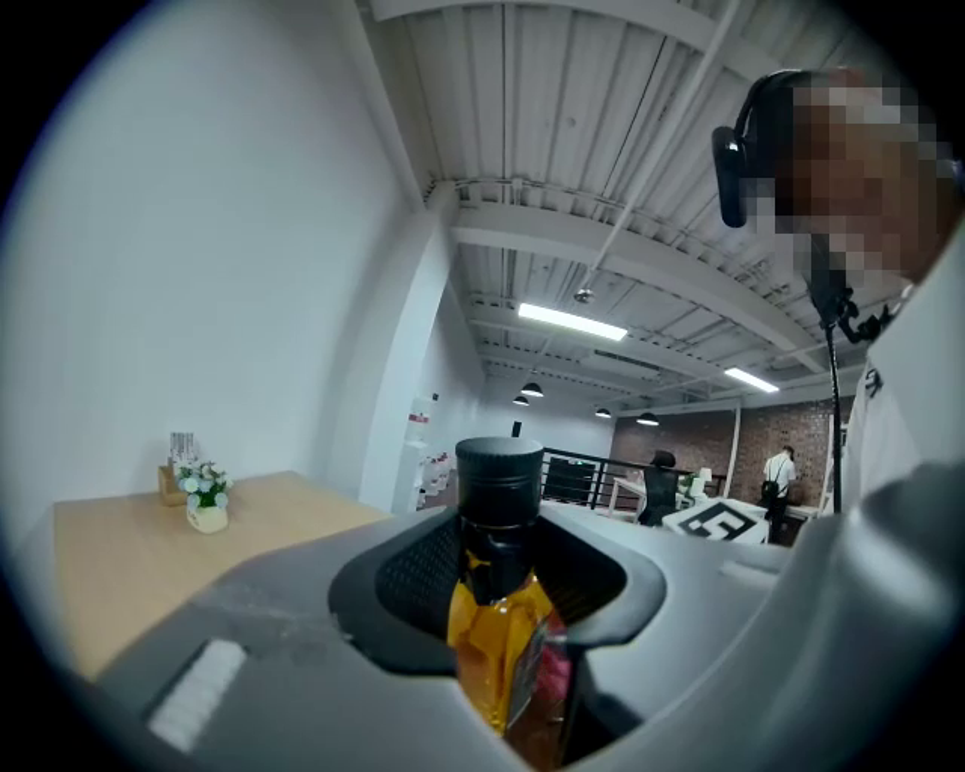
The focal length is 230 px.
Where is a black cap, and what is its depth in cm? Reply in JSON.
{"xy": [501, 471], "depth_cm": 8.0}
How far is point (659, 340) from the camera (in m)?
3.071
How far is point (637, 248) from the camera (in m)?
1.483
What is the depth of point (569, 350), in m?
4.176
